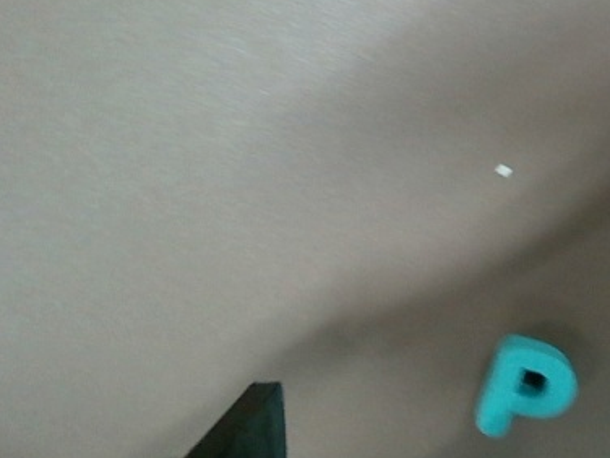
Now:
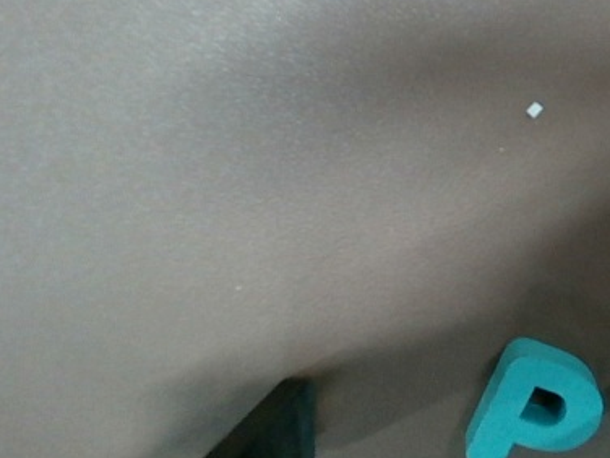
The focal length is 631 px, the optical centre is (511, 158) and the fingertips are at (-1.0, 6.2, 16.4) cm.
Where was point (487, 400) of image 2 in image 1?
[488, 379]
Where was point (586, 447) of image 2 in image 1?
[569, 415]
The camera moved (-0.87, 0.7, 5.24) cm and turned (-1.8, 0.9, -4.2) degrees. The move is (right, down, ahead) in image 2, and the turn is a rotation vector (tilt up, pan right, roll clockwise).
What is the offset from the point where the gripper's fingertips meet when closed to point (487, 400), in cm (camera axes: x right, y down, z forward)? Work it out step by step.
Match in image 1: (488, 379)
Lens distortion: small
Corrected for the turn = (488, 379) rotated by (1.8, -0.9, 4.2) degrees = (463, 355)
Shift in y = 355 − 400 = -45 px
Pixels from centre = 355 − 158 = 197 px
Depth = (focal length × move down − pixels from centre × move ahead) / shift = (631 × 0.7 − 197 × 5.24) / (-45) = (441.7 − 1032.28) / (-45) = -590.58 / (-45) = 13.1 cm
Right of the camera = (x − centre x) × depth / focal length = (487 − 511) × 13.1 / 631 = -0.5 cm
Down from the camera = (y − centre y) × depth / focal length = (400 − 158) × 13.1 / 631 = 5.0 cm
From the fingertips = (right, down, depth) − fingertips = (-0.5, 5.0, 13.1) − (-1.0, 6.2, 16.4) = (0.5, -1.2, -3.3) cm
Would closing now pinch that exact spot? maybe
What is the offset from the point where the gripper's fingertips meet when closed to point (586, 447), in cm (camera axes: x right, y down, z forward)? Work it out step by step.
Match in image 1: (569, 415)
Lens distortion: small
Corrected for the turn = (569, 415) rotated by (1.8, -0.9, 4.2) degrees = (540, 395)
Shift in y = 395 − 447 = -52 px
Pixels from centre = 395 − 158 = 237 px
Depth = (focal length × move down − pixels from centre × move ahead) / shift = (631 × 0.7 − 237 × 5.24) / (-52) = (441.7 − 1241.88) / (-52) = -800.18 / (-52) = 15.4 cm
Right of the camera = (x − centre x) × depth / focal length = (586 − 511) × 15.4 / 631 = 1.8 cm
Down from the camera = (y − centre y) × depth / focal length = (447 − 158) × 15.4 / 631 = 7.1 cm
From the fingertips = (right, down, depth) − fingertips = (1.8, 7.1, 15.4) − (-1.0, 6.2, 16.4) = (2.8, 0.9, -1.0) cm
Would closing now pinch that exact spot? maybe
